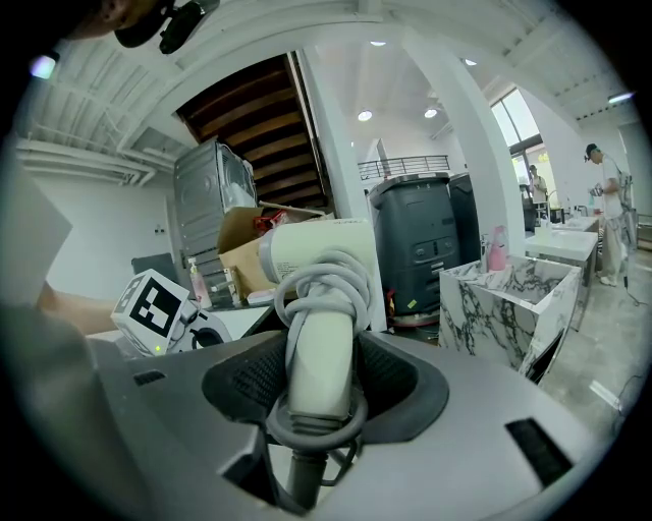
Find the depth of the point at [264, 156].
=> I'd estimate 163.1 cm.
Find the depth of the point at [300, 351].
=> I'd estimate 7.9 cm.
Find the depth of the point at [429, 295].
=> I'd estimate 90.5 cm.
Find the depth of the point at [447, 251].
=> I'd estimate 87.5 cm.
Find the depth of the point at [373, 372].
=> I'd estimate 7.2 cm.
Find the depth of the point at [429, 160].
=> I'd estimate 425.9 cm.
